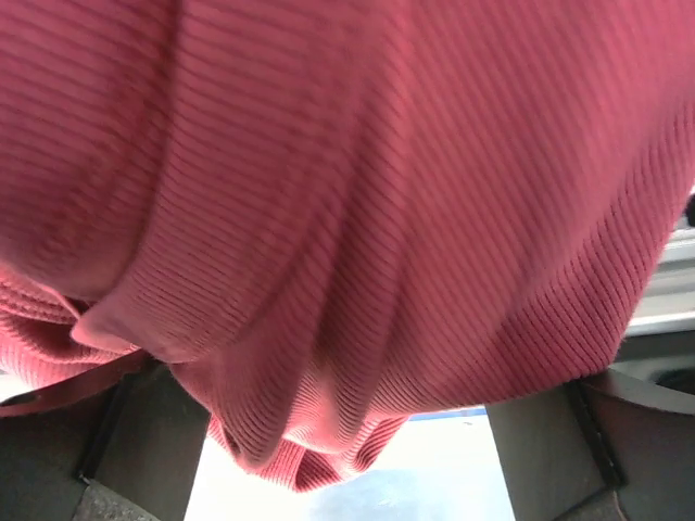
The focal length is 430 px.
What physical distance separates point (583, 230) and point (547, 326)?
19 millimetres

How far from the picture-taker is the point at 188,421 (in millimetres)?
116

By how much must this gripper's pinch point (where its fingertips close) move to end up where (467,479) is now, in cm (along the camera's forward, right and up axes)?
(12.8, 7.8, -12.1)

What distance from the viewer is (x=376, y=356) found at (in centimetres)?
8.0

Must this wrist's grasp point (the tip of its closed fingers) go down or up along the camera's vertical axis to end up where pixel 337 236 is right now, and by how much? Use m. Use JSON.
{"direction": "up", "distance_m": 0.024}

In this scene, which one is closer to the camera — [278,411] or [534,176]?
[534,176]

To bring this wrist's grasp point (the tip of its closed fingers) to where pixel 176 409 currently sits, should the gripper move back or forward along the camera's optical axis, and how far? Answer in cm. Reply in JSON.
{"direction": "back", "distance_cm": 4.1}

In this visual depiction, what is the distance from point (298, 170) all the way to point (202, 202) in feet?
0.054

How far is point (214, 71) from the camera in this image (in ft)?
0.194

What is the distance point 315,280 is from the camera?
0.242 ft

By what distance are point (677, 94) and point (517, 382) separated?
56mm

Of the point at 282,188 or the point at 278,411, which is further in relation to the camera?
the point at 278,411

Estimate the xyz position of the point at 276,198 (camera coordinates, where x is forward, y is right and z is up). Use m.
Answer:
(0.067, -0.012, 0.011)

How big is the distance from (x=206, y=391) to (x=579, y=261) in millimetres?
79

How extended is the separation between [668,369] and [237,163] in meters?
0.175

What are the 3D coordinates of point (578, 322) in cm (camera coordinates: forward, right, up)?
(8.0, 4.3, -1.1)

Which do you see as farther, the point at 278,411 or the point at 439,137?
the point at 278,411

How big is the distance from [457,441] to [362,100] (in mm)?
217

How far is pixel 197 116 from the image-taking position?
0.062 meters

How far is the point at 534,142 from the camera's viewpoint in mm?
64

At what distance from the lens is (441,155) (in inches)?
2.57

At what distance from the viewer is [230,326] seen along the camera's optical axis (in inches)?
3.17

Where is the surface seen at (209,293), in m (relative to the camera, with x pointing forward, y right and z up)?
(0.076, -0.026, -0.005)

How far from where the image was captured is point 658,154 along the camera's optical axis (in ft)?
0.227

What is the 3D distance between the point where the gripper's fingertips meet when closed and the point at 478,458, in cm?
15.9
